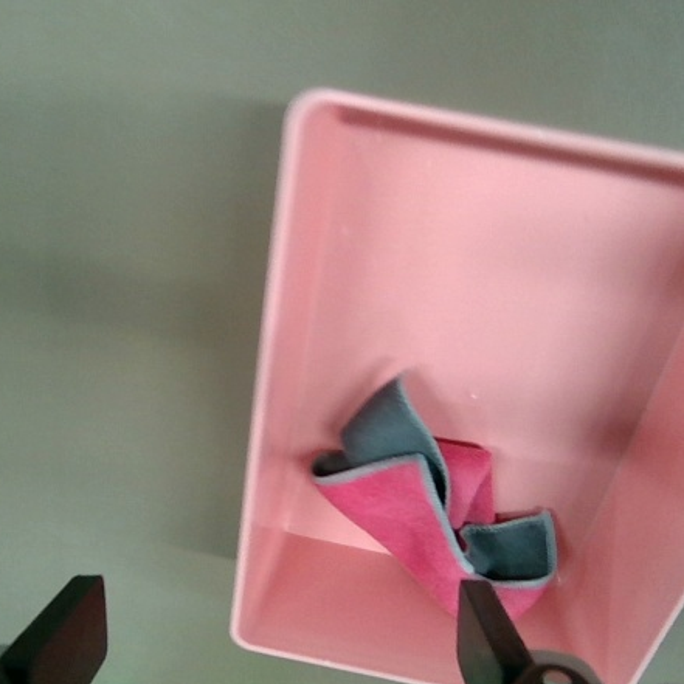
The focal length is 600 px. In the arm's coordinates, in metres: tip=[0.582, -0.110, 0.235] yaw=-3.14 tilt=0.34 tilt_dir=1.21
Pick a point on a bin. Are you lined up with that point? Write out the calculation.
Bin: at (509, 233)
Spot straight below the gripper: (352, 315)
Offset right in the image ≈ 0.089 m
Offset up in the image ≈ 0.053 m
Image right, in the arm's axes = (cos(yaw), sin(yaw)) = (cos(-3.14), sin(-3.14)) = (-1.000, -0.002)
Image up, in the arm's axes = (-sin(yaw), cos(yaw)) = (0.002, -1.000)
Move = offset right * image right + offset up * image up = 0.089 * (-1.000, -0.002) + 0.053 * (0.002, -1.000) = (-0.089, -0.053) m
Goal = tip + move = (0.582, -0.110) + (-0.089, -0.053) = (0.493, -0.163) m
Distance to move = sqrt((-0.089)^2 + (-0.053)^2) = 0.104 m
Lined up (within 0.02 m)? 0.104 >= 0.02, so no
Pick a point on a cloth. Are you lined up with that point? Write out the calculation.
Cloth: at (425, 520)
Spot straight below the gripper: (352, 315)
Offset right in the image ≈ 0.050 m
Offset up in the image ≈ -0.120 m
Image right, in the arm's axes = (cos(yaw), sin(yaw)) = (cos(-3.14), sin(-3.14)) = (-1.000, -0.002)
Image up, in the arm's axes = (-sin(yaw), cos(yaw)) = (0.002, -1.000)
Move = offset right * image right + offset up * image up = 0.050 * (-1.000, -0.002) + (-0.120) * (0.002, -1.000) = (-0.050, 0.120) m
Goal = tip + move = (0.582, -0.110) + (-0.050, 0.120) = (0.532, 0.010) m
Distance to move = sqrt((-0.050)^2 + 0.120^2) = 0.130 m
Lined up (within 0.02 m)? 0.130 >= 0.02, so no
